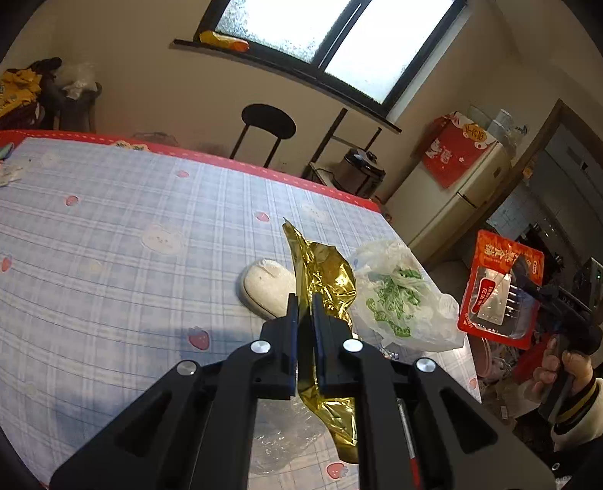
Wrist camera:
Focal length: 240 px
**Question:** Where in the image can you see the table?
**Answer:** (111, 212)

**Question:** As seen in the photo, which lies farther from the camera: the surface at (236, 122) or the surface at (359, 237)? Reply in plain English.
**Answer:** The surface at (236, 122) is further away.

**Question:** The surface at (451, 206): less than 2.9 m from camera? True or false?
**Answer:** true

